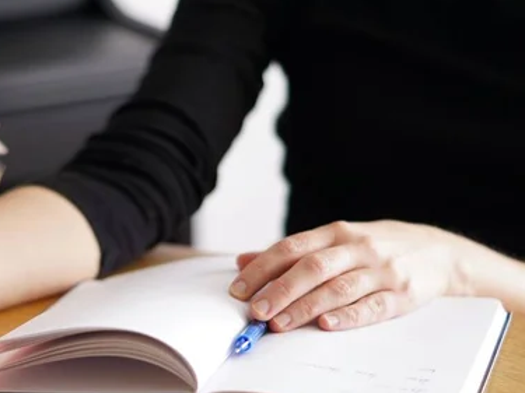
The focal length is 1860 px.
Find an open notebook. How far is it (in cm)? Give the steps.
Position in the image: (265, 378)
Opposite edges: (0, 340), (487, 369)
Size in pixels = √((487 - 0)² + (369 - 340)²) = 488 px
Physical size ≈ 25.0 cm
Depth = focal length · physical size / size in pixels = 1860 · 25.0 / 488 = 95.3 cm
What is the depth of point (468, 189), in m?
1.306
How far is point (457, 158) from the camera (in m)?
1.295
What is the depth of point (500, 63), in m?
1.281
